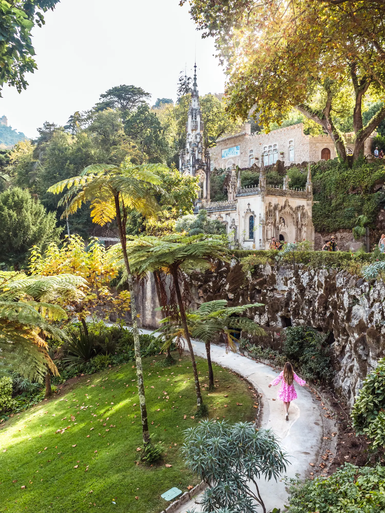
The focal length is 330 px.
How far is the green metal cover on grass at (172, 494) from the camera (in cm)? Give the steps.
Edge pixels: (163, 499), (179, 489)
True span ≈ 34.0 cm
Apparent span = √((179 - 163)² + (499 - 489)²) = 19 px
Depth = focal length · true span / apparent span = 330 · 34.0 / 19 = 590.5 cm
